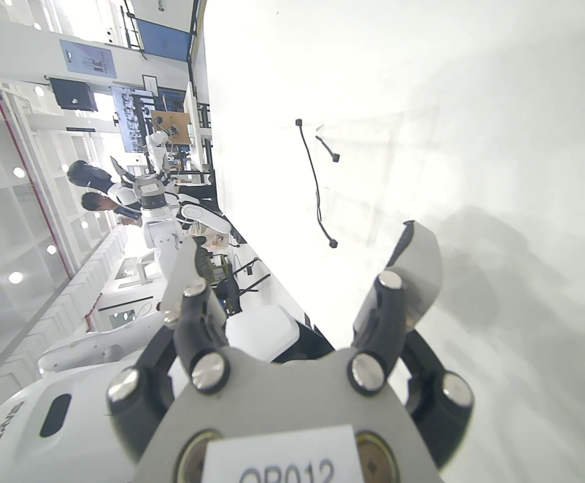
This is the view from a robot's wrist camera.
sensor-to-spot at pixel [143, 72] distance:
3721 millimeters
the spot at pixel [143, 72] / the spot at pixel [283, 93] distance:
5190 millimeters
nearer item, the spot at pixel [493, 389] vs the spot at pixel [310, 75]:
The spot at pixel [493, 389]
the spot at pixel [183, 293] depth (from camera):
84 millimeters
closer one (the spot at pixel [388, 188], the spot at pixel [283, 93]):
The spot at pixel [388, 188]
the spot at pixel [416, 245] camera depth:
90 millimeters
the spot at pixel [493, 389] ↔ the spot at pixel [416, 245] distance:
96 millimeters
